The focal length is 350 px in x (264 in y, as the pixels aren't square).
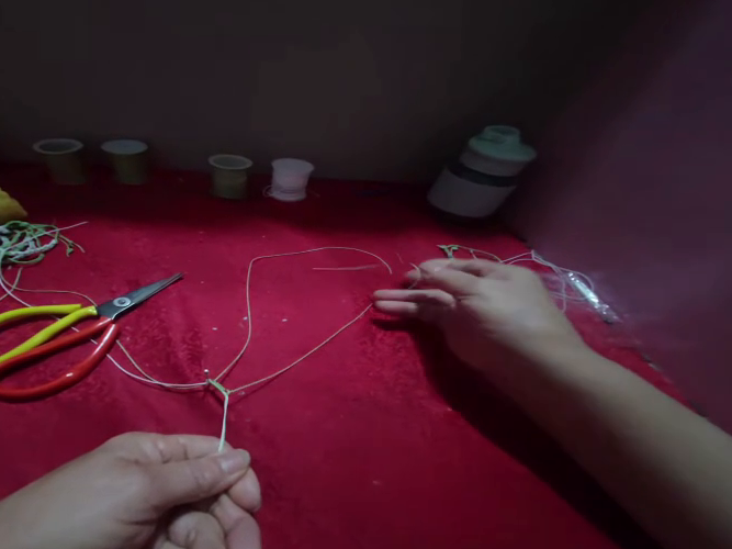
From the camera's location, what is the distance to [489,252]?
1.399 ft

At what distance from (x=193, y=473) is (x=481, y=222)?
17.60 inches

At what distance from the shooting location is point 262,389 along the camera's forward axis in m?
0.206

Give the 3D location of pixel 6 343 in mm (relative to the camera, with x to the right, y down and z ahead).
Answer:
(-237, 57, 173)

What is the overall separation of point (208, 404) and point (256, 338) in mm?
71

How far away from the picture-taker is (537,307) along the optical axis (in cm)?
22.0

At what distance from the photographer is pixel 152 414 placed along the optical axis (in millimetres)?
167

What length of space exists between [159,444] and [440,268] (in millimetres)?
227

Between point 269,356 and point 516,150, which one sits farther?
point 516,150

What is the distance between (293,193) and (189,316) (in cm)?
25.2

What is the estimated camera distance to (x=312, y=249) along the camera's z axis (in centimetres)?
34.7

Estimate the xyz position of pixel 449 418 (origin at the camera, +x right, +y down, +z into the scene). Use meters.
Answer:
(0.053, 0.124, 0.233)

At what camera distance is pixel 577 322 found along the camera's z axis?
35.2 cm

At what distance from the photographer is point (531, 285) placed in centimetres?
23.7

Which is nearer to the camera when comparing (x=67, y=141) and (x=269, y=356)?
(x=269, y=356)

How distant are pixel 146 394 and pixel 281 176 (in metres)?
0.339

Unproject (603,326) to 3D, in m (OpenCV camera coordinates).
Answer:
(0.193, 0.063, 0.358)

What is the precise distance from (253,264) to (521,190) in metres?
0.324

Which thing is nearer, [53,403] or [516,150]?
[53,403]

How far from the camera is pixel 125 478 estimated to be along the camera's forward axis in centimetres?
9.9

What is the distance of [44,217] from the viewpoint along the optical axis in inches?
11.13
